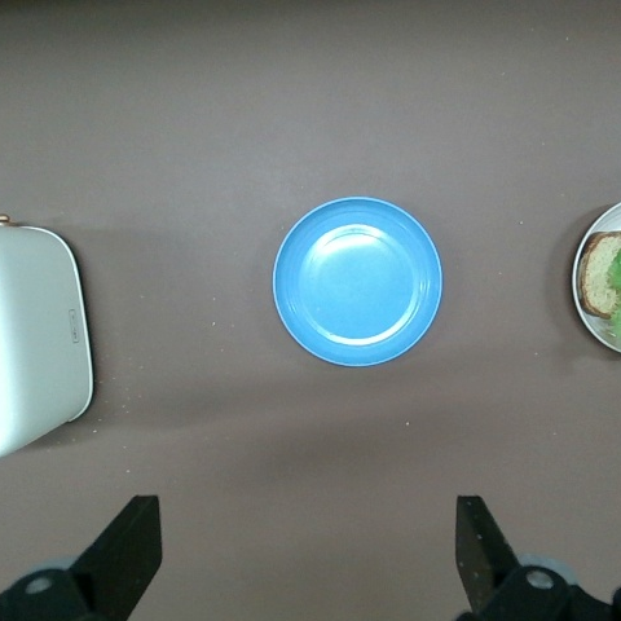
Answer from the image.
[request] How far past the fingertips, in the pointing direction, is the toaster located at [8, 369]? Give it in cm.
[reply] Approx. 28.3 cm.
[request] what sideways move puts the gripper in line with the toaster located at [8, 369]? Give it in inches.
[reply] Left by 11.4 in.
